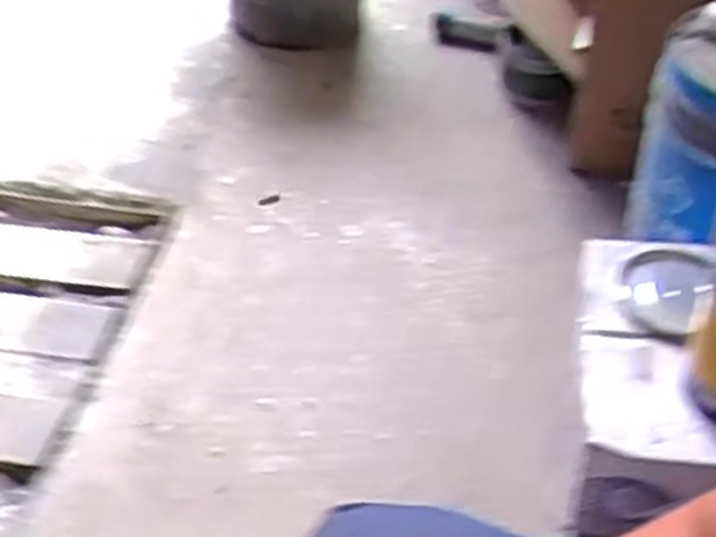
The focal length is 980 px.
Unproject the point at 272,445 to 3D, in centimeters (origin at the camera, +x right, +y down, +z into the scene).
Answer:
(-10.6, 21.9, 122.1)

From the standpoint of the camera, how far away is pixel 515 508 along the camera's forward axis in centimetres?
119.9

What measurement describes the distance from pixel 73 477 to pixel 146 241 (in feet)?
1.428

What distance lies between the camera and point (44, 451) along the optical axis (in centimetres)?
123.3

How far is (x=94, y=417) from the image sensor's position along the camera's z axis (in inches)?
49.12

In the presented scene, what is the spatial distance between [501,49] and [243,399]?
94.5 cm

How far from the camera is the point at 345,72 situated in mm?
1899

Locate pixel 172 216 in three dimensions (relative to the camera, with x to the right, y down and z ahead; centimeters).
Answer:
(-29.7, -8.4, 158.4)

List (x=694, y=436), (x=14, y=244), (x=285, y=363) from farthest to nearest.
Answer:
(x=14, y=244), (x=285, y=363), (x=694, y=436)

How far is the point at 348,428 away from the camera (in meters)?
1.247

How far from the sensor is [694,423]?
1001 millimetres

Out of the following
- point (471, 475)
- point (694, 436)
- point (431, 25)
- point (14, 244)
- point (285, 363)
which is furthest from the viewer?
point (431, 25)

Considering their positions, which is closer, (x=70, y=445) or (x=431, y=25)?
(x=70, y=445)

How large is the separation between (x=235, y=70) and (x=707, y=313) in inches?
47.59

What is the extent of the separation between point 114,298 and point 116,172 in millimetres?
315

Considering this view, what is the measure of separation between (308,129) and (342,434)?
671 millimetres

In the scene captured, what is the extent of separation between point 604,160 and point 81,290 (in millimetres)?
878

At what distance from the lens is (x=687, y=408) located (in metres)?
1.020

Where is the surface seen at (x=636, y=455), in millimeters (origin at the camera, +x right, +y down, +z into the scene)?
(286, 193, 998)

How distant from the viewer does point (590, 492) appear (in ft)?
3.436

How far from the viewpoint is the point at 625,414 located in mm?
1020

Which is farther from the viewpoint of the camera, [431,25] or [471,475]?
[431,25]
